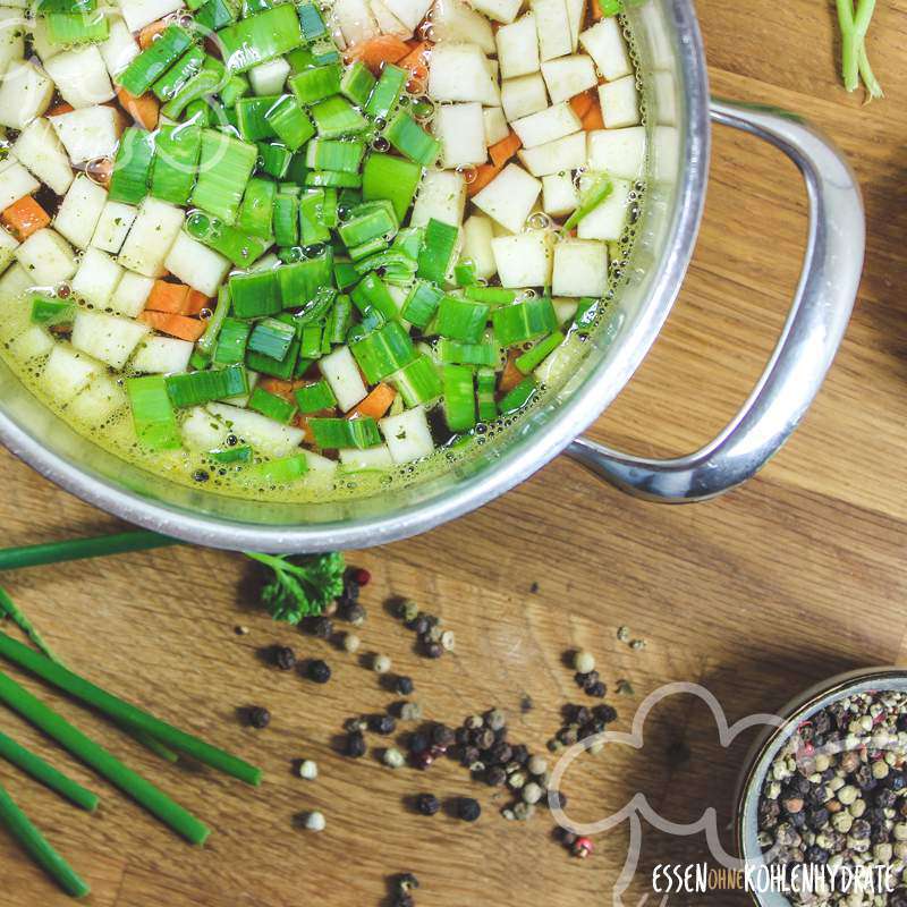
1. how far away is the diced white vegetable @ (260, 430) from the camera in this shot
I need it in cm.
44.7 centimetres
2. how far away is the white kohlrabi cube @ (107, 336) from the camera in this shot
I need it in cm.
44.0 centimetres
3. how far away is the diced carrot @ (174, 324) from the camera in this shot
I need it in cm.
44.2 centimetres
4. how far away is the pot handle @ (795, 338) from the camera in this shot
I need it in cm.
41.1 centimetres
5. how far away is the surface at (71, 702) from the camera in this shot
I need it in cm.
49.1 centimetres
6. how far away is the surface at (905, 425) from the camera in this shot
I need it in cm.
49.4 centimetres
